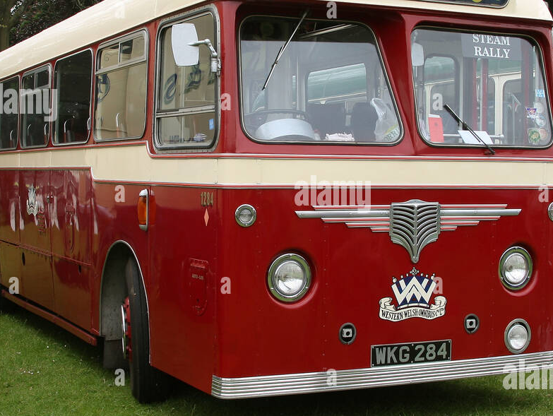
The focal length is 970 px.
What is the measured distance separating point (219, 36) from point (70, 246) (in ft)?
12.0

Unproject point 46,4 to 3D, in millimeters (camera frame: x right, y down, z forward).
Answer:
(-6640, -5875, 28509)

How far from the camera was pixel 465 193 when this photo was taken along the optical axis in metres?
6.71

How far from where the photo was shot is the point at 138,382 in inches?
296

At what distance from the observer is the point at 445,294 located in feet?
21.8

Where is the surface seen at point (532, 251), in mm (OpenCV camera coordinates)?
(1889, 317, 7030)

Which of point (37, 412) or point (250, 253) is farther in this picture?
point (37, 412)

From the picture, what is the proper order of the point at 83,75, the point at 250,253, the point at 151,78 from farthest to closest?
the point at 83,75, the point at 151,78, the point at 250,253

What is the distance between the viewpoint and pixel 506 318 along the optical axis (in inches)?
272

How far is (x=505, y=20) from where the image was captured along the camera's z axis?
7.05 m

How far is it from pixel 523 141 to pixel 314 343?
2.23 metres

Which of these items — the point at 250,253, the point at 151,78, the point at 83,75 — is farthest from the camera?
the point at 83,75

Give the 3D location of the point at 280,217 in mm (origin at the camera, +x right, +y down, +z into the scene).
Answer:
(23, 59, 6134)

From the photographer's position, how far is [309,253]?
624 cm

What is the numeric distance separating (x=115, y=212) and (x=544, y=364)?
356 centimetres

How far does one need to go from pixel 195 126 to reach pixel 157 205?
0.77 m

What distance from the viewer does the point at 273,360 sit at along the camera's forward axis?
6.18m

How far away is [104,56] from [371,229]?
318 centimetres

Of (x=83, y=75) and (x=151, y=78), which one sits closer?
(x=151, y=78)

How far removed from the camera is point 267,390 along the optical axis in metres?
6.15

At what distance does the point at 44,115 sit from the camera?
10.1m

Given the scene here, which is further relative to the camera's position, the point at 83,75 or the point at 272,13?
the point at 83,75

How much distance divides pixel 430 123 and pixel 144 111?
2.15 m
